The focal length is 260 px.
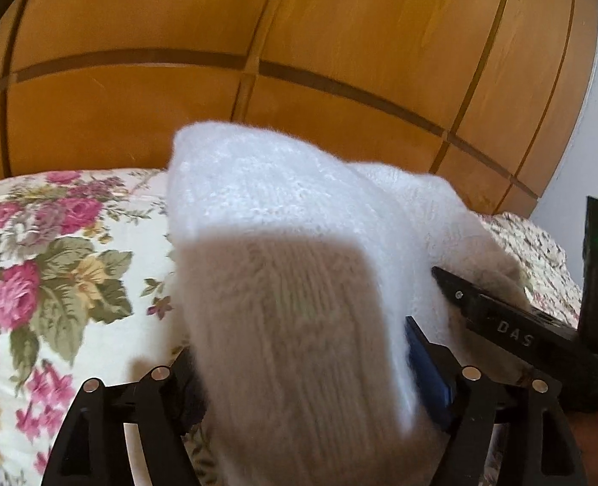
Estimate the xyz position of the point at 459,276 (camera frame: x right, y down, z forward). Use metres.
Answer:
(0.107, 0.022, 0.151)

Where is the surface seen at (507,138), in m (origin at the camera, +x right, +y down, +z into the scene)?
(0.523, -0.276, 0.473)

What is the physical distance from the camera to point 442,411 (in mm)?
62

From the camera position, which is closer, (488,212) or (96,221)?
(96,221)

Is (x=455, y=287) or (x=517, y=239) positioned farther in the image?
(x=517, y=239)

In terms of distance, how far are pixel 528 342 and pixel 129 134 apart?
1.407ft

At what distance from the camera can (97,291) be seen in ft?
0.393

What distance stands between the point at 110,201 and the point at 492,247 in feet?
1.036

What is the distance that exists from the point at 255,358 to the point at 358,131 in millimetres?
381

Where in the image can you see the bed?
[59, 293]

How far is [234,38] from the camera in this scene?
9.45 inches

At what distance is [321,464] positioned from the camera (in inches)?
2.32

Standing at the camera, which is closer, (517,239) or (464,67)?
(464,67)

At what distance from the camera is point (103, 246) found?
14.4cm

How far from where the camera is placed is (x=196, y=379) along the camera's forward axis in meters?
0.079

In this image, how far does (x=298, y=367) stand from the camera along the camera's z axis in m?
0.071

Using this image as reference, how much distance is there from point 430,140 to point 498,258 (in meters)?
0.351

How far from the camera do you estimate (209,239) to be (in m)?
0.089
